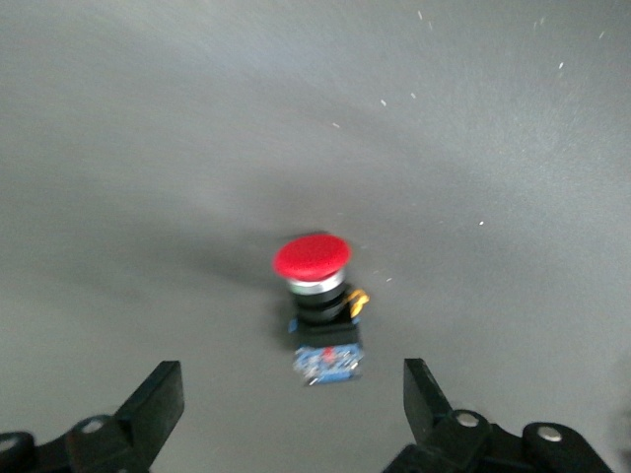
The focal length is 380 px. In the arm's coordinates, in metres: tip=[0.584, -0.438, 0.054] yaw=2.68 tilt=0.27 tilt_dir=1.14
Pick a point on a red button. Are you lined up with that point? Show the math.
Red button: pixel (317, 301)
Going straight down, the gripper lands at: (298, 333)
Gap right in the image ~ 0.010 m
Gap up in the image ~ 0.020 m
Image right, in the arm's axes = (cos(yaw), sin(yaw)) = (cos(2.68), sin(2.68)) = (-0.895, 0.445)
Image up, in the arm's axes = (-sin(yaw), cos(yaw)) = (-0.445, -0.895)
Move = gap right * image right + gap up * image up = 0.010 * (-0.895, 0.445) + 0.020 * (-0.445, -0.895) = (-0.018, -0.013) m
Goal = tip + move = (0.584, -0.438) + (-0.018, -0.013) = (0.566, -0.451) m
Length of the move = sqrt((-0.018)**2 + (-0.013)**2) = 0.022 m
Lined up (within 0.02 m)? 0.022 >= 0.02, so no
